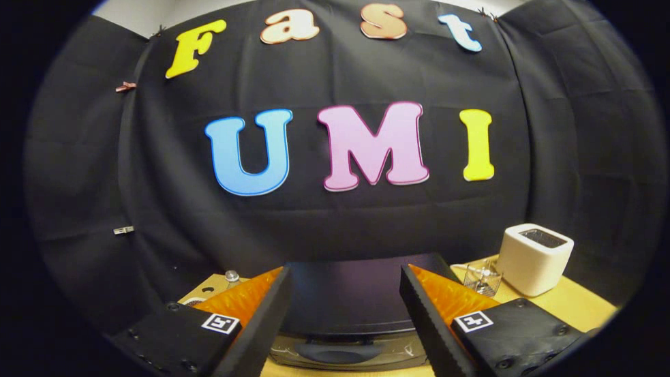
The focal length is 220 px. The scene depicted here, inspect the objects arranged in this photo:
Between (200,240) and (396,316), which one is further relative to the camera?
(200,240)

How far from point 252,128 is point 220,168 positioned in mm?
194

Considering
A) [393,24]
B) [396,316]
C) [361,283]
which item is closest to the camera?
[396,316]

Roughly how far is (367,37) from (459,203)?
0.78 metres

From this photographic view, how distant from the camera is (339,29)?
63.0 centimetres

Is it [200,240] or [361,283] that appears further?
[200,240]

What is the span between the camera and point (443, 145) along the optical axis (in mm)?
684

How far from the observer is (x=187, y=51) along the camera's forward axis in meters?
0.63

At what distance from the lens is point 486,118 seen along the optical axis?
0.67 m

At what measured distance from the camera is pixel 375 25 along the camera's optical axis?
0.63 metres

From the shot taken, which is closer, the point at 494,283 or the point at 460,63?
the point at 494,283

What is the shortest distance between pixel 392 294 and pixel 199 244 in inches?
29.39

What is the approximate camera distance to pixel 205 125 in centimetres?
68.1

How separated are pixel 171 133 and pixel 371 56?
2.723 feet

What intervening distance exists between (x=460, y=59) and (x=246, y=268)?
4.081 feet

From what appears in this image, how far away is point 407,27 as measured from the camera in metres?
0.63

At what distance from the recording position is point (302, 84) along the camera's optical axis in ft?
2.18

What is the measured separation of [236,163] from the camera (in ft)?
2.29

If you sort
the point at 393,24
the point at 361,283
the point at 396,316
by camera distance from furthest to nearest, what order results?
the point at 393,24 > the point at 361,283 > the point at 396,316

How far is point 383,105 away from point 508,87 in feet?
2.04

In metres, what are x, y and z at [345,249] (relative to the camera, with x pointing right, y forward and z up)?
(0.035, 0.726, -0.237)

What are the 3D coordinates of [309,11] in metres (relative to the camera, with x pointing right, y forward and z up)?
(-0.119, 0.617, 0.811)

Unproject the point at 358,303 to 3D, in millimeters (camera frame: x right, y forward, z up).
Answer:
(32, 279, -190)
